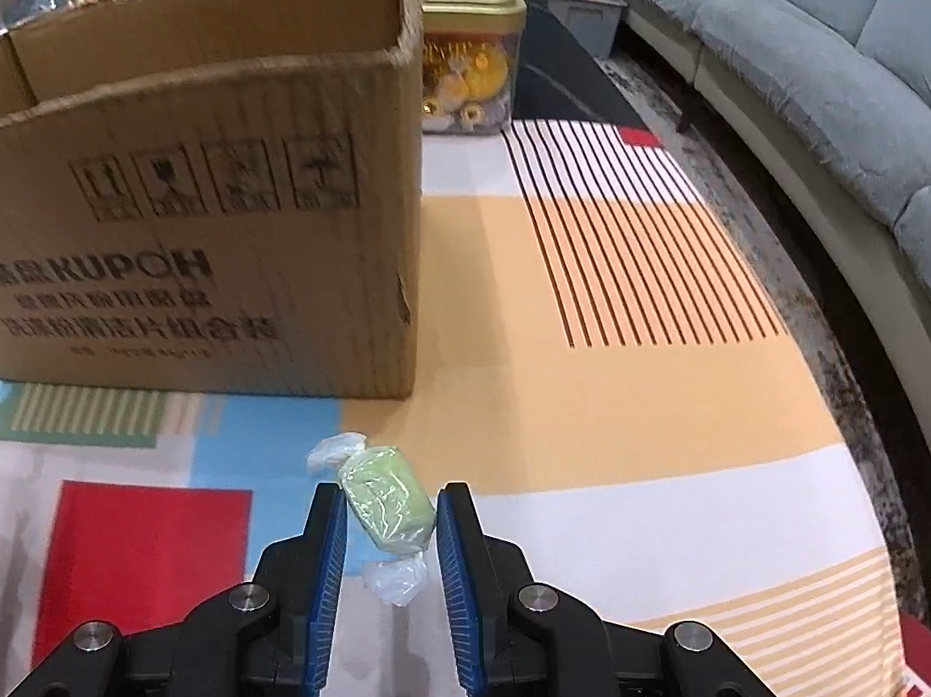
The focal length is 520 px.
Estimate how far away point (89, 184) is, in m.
0.132
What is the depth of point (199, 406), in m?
0.228
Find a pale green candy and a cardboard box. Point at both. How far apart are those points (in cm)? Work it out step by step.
Pale green candy: pixel (385, 495), depth ~ 11.9 cm
Cardboard box: pixel (173, 185), depth ~ 13.4 cm
Gap in the image plane ~ 10.1 cm
Depth gap = 13.4 - 11.9 = 1.5 cm
Straight-line distance = sqrt(gap in the image plane**2 + depth gap**2) = sqrt(10.1**2 + 1.5**2) = 10.2 cm
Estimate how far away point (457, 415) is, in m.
0.220
